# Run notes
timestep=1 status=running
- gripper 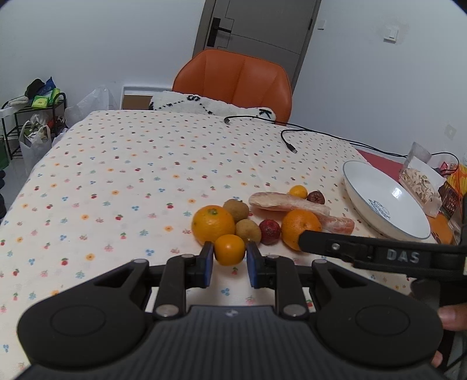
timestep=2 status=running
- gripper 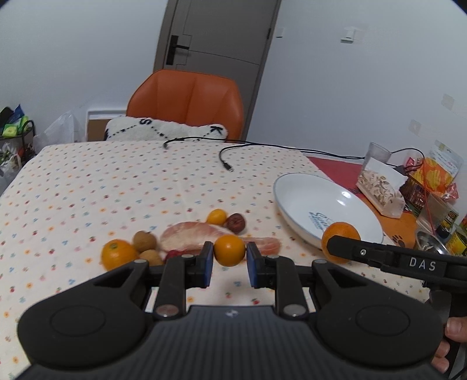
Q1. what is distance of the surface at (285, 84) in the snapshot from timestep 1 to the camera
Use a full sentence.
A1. The surface at (285, 84) in the snapshot from timestep 1 lies at roughly 0.771 m from the camera.

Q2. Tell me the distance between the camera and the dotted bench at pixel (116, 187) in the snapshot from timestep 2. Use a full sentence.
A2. The dotted bench at pixel (116, 187) in the snapshot from timestep 2 sits 0.314 m from the camera.

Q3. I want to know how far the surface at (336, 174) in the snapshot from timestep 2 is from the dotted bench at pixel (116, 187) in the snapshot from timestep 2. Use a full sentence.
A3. The 3D distance between the surface at (336, 174) in the snapshot from timestep 2 and the dotted bench at pixel (116, 187) in the snapshot from timestep 2 comes to 0.556 m.

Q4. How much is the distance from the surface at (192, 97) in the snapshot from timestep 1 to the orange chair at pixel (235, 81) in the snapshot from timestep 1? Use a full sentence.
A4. The real-world distance between the surface at (192, 97) in the snapshot from timestep 1 and the orange chair at pixel (235, 81) in the snapshot from timestep 1 is approximately 0.217 m.

